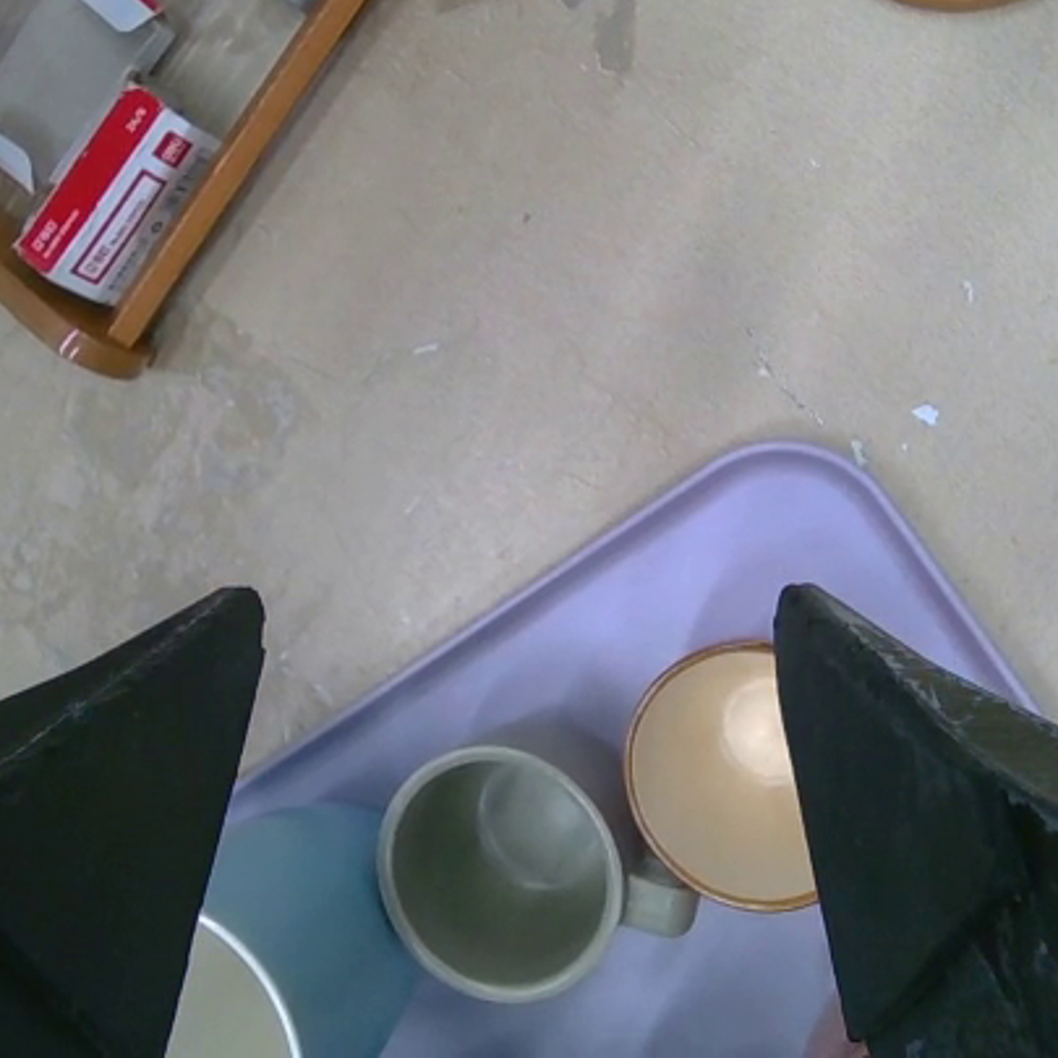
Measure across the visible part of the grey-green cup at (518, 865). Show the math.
True size ≈ 6.9 cm
Edge pixels: (393, 924), (627, 814)
Apparent size = √((627 − 393)² + (924 − 814)²) = 259 px
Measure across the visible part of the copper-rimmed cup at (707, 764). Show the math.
True size ≈ 6.1 cm
Edge pixels: (688, 656), (733, 906)
Apparent size = √((733 − 688)² + (906 − 656)²) = 254 px
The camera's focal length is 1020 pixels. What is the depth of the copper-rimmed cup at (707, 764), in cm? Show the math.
Distance from the camera = focal length × true size ÷ apparent size = 1020 × 6.1 ÷ 254 = 24.5 cm
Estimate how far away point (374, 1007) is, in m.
0.260
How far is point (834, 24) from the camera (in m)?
0.303
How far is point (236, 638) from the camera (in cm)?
13.6
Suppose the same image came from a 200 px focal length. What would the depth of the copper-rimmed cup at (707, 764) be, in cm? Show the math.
Distance from the camera = focal length × true size ÷ apparent size = 200 × 6.1 ÷ 254 = 4.8 cm
